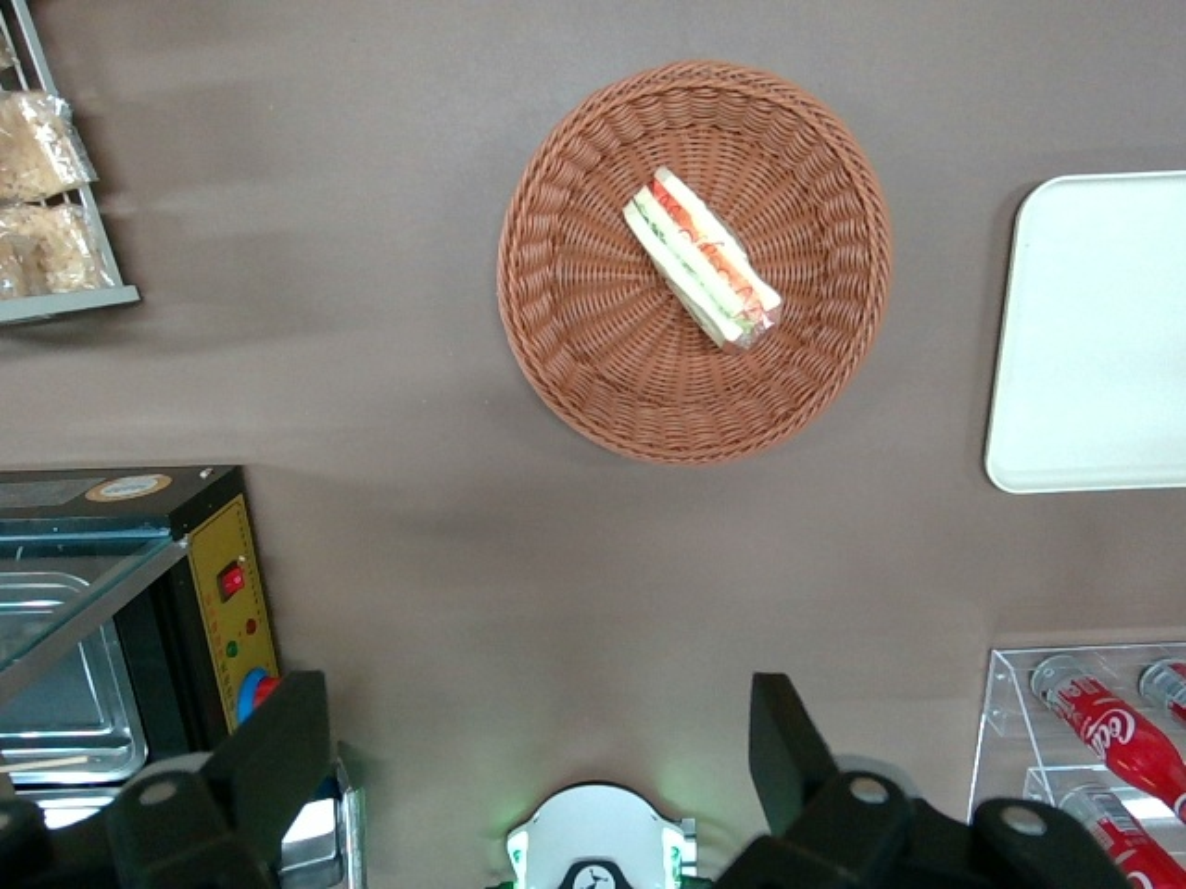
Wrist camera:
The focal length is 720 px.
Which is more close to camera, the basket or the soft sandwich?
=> soft sandwich
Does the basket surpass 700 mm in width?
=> No.
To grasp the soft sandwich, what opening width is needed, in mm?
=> 54
